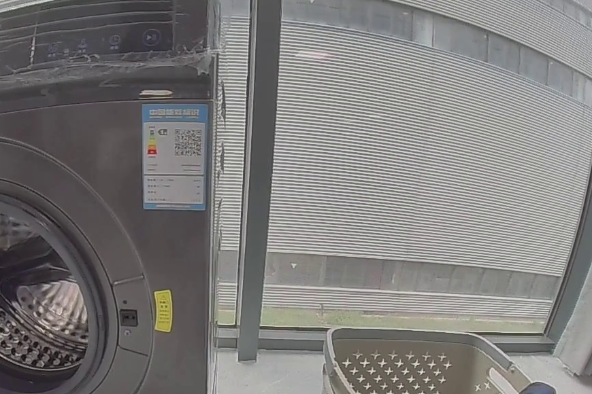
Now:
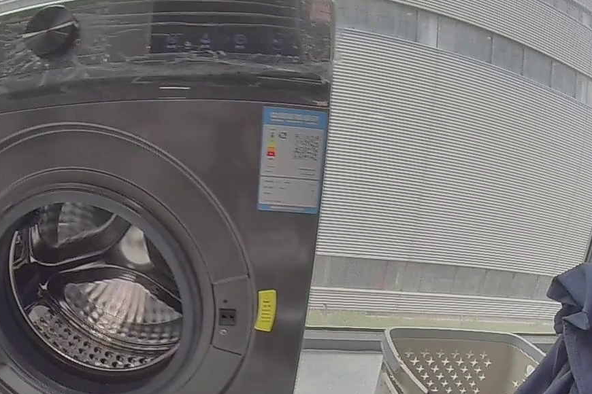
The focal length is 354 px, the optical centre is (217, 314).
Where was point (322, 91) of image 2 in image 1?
[203, 84]
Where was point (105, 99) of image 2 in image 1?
[1, 111]
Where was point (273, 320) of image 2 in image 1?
[172, 320]
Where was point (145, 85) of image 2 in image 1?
[32, 95]
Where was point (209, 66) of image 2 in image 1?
[87, 71]
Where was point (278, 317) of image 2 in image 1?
[176, 318]
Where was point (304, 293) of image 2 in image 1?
[206, 293]
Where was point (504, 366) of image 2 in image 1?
[465, 368]
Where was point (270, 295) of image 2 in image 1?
[166, 296]
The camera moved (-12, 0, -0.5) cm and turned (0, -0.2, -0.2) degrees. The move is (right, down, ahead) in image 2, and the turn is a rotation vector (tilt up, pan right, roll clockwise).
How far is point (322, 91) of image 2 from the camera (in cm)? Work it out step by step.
Match in image 1: (203, 84)
Lens distortion: too large to triangulate
Depth ≈ 31.7 cm
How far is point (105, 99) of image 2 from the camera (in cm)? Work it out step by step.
Match in image 1: (1, 111)
Lens distortion: too large to triangulate
Depth ≈ 32.7 cm
